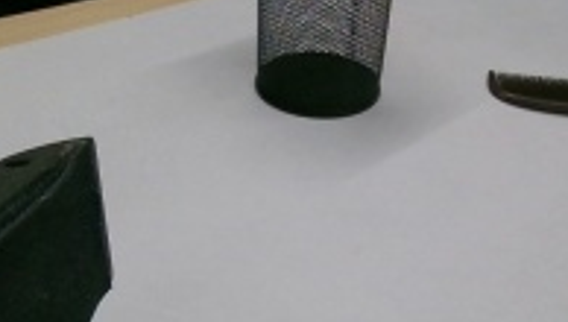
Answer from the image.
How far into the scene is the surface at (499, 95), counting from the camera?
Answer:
Approximately 425 mm.
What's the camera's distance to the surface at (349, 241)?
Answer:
Approximately 302 mm.
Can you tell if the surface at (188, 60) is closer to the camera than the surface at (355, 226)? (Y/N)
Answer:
N.
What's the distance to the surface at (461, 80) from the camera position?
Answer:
Approximately 449 mm.
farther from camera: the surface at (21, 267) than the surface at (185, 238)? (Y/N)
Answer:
N.
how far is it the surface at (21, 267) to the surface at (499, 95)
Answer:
Approximately 395 mm.
